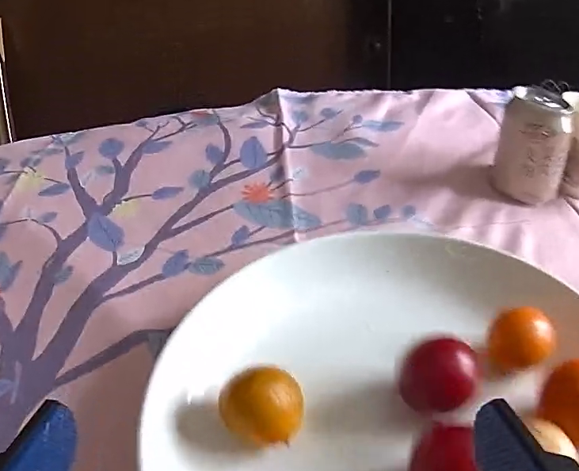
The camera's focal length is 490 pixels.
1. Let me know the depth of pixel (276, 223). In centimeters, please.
37 cm
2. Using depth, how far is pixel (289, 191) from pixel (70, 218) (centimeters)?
18 cm
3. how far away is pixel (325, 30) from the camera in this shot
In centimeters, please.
105 cm
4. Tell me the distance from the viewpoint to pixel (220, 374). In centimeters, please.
23 cm
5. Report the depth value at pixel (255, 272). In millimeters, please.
270 mm
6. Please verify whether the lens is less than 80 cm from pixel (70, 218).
Yes
